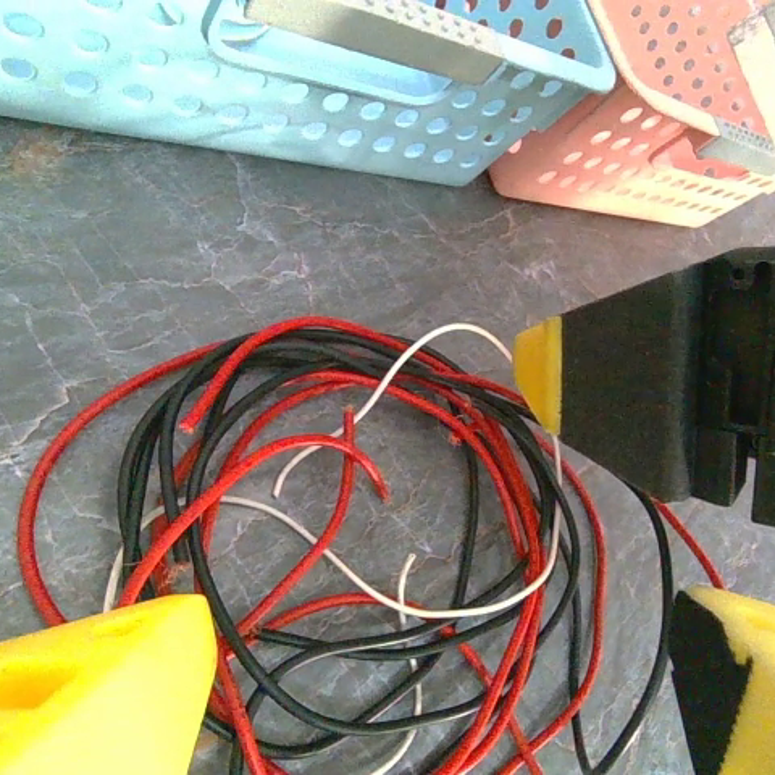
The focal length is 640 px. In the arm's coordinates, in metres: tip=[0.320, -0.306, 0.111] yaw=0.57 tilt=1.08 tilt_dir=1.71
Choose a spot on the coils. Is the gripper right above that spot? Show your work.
Coils: at (357, 533)
Going straight down, the gripper lands at: (229, 661)
Offset right in the image ≈ 0.038 m
Offset up in the image ≈ 0.040 m
Image right, in the arm's axes = (cos(yaw), sin(yaw)) = (cos(0.57), sin(0.57)) = (0.842, 0.540)
Image up, in the arm's axes = (-sin(yaw), cos(yaw)) = (-0.540, 0.842)
Move = offset right × image right + offset up × image up = 0.038 × (0.842, 0.540) + 0.040 × (-0.540, 0.842) = (0.010, 0.054) m
New position = tip + move = (0.320, -0.306) + (0.010, 0.054) = (0.330, -0.252) m
Distance to move = √(0.010² + 0.054²) = 0.055 m
Lined up (within 0.02 m)? 0.055 ≥ 0.02, so no
